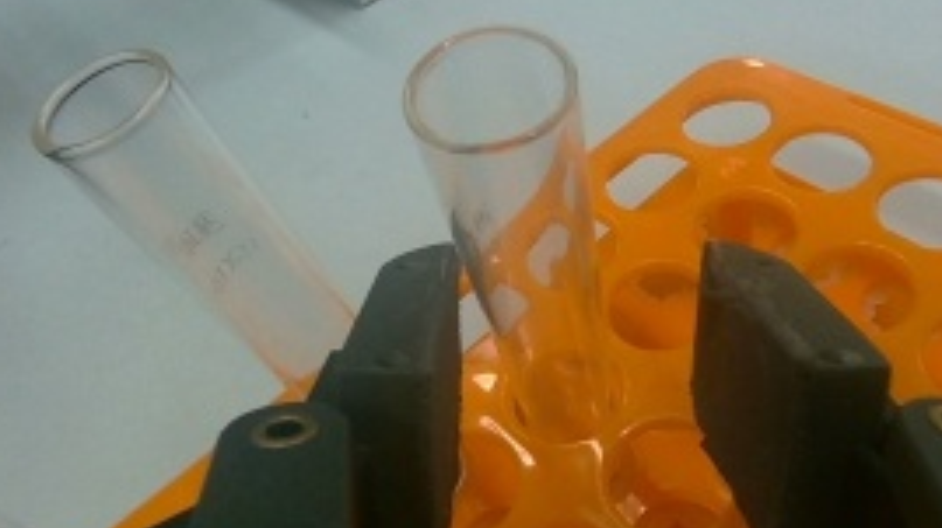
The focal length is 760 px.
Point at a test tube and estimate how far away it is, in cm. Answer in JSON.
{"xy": [124, 131], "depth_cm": 7.3}
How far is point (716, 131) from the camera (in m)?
0.177
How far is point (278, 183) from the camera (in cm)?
25.2
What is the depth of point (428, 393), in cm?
7.4
